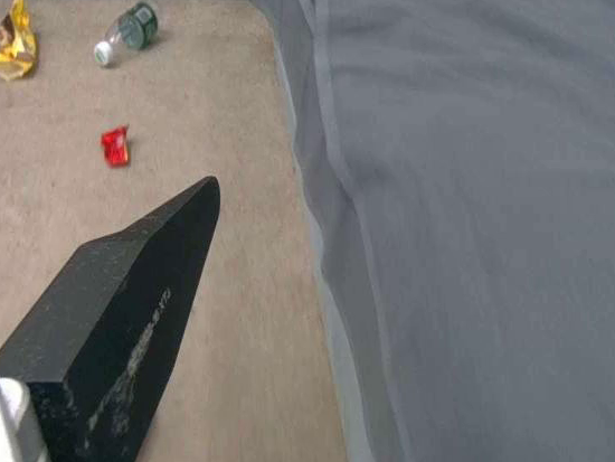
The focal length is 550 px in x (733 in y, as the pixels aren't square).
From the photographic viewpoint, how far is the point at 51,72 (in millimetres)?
1124

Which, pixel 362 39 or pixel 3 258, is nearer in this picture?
pixel 362 39

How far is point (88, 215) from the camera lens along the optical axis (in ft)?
2.726

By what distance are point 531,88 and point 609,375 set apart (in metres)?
0.212

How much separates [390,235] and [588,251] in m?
0.104

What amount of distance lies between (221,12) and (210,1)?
0.211 feet

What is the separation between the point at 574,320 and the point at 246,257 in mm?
572

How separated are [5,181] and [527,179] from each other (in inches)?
31.93

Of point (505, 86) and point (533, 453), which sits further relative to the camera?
point (505, 86)

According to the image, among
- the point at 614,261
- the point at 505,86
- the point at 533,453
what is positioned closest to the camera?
the point at 533,453

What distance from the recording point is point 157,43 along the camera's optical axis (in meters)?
1.231

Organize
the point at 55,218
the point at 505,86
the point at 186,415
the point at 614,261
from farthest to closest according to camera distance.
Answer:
the point at 55,218 > the point at 186,415 > the point at 505,86 > the point at 614,261

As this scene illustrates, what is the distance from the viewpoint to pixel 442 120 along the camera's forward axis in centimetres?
34.6

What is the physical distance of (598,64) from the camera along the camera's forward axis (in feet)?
1.372

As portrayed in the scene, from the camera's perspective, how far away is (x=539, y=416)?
0.660 ft

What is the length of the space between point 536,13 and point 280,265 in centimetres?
42.3

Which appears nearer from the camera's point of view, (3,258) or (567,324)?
(567,324)

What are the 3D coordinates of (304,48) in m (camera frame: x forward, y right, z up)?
(0.483, -0.001, 0.122)

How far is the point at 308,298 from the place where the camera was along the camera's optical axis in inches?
28.32

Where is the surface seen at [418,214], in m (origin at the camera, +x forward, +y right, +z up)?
(0.283, 0.059, 0.007)

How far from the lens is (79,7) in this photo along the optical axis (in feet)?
4.430

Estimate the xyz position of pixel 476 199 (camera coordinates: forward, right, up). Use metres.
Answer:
(0.290, 0.094, 0.013)

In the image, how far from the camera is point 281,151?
0.963 meters
